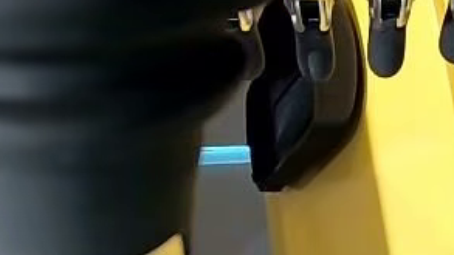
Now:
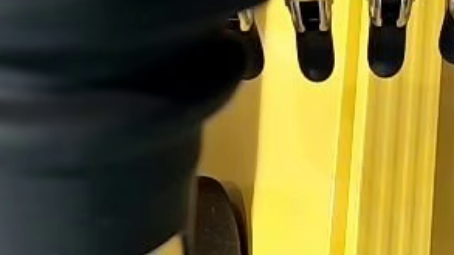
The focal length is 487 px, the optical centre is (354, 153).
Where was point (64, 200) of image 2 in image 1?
on the gripper
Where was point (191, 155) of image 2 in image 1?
on the gripper
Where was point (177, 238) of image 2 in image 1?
on the gripper
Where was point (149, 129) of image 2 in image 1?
on the gripper
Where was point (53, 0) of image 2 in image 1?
on the gripper
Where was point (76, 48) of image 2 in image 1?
on the gripper
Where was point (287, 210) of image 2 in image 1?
out of view
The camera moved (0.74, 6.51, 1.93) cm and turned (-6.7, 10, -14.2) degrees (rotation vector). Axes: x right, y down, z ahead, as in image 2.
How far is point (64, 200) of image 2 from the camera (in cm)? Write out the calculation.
Match in image 1: it moves with the camera, so can't triangulate
Estimated depth ≈ 5.3 cm
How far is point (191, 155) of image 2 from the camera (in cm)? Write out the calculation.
Match in image 1: it moves with the camera, so can't triangulate
Estimated depth ≈ 6.3 cm
